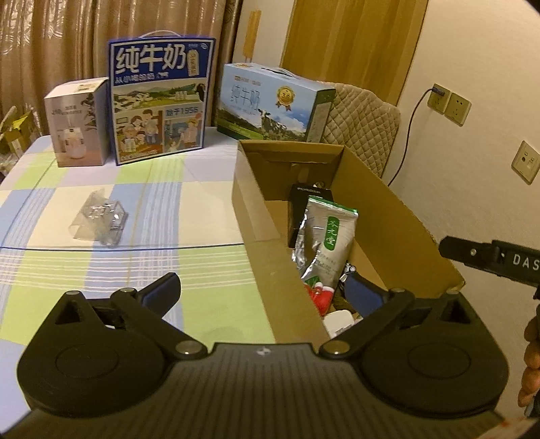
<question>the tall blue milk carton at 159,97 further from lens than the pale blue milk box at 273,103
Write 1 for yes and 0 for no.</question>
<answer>0</answer>
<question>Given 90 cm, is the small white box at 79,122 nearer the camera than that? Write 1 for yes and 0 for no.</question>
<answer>1</answer>
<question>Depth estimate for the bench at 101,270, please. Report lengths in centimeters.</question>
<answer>31.4 cm</answer>
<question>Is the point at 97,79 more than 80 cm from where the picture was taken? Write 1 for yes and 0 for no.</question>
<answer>0</answer>
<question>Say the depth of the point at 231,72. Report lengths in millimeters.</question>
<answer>587 mm</answer>
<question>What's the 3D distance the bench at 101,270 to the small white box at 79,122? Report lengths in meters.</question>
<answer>0.333 m</answer>
